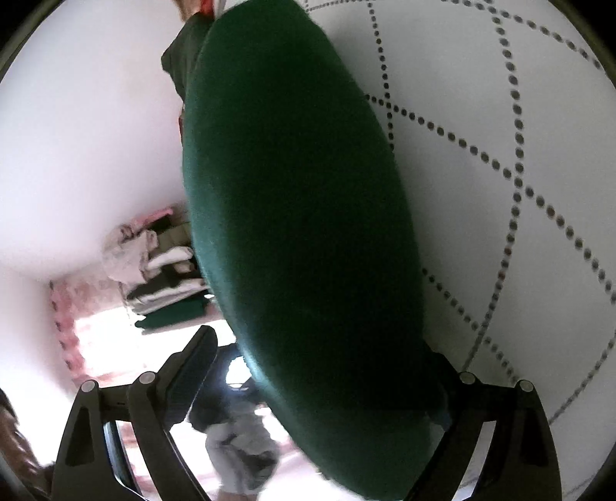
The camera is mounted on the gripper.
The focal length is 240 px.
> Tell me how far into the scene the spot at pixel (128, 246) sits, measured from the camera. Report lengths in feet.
6.7 ft.
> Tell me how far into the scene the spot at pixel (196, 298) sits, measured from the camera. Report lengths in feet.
6.9 ft.
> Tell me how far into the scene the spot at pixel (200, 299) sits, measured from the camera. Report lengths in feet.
6.9 ft.
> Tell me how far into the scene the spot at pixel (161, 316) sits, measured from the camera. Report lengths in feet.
6.7 ft.
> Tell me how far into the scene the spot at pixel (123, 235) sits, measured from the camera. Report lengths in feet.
7.0 ft.
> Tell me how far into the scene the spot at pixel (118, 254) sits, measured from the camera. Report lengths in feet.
6.7 ft.
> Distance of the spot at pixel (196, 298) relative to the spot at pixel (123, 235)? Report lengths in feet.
4.0 ft.
